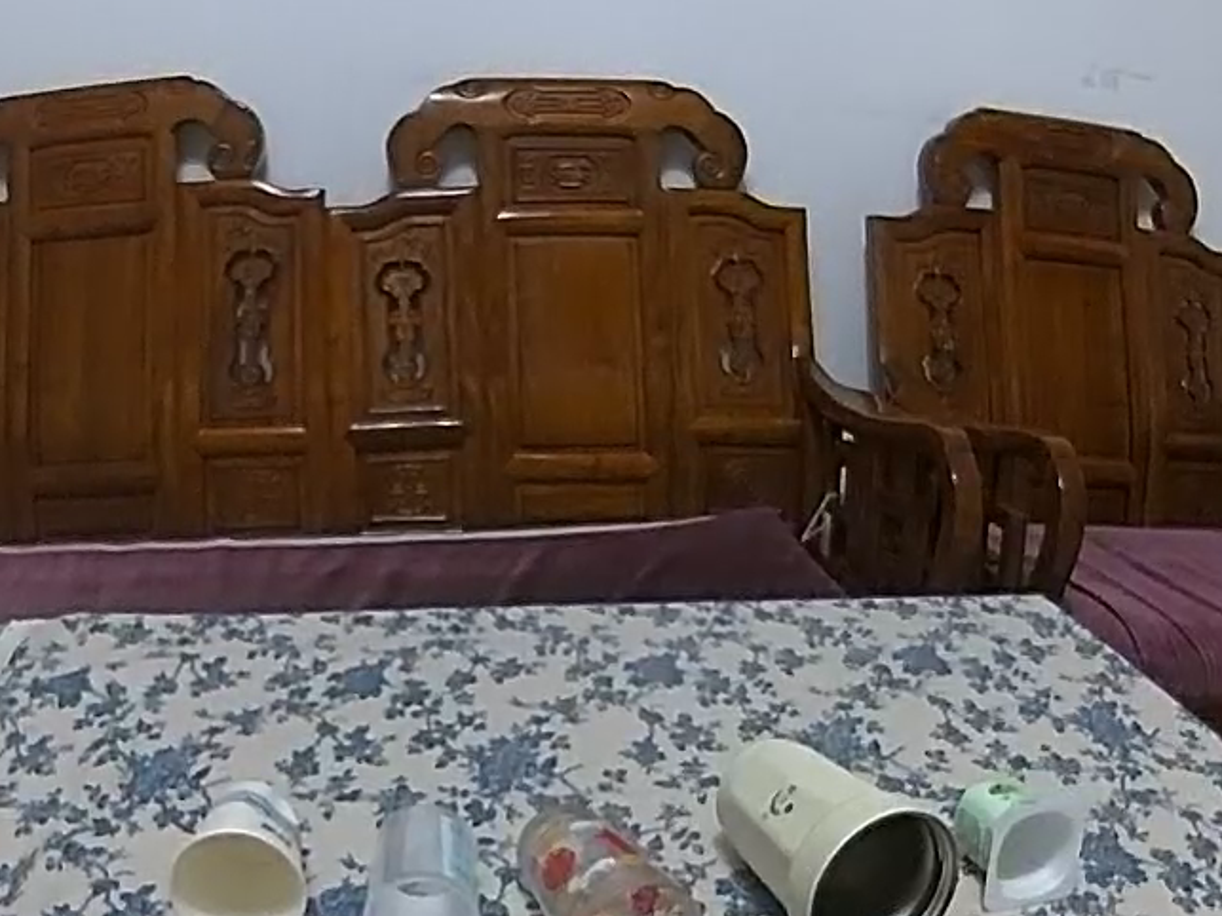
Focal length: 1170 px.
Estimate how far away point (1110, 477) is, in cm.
167.6
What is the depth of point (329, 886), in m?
0.64
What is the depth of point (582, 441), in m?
1.66
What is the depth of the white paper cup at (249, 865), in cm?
60.3
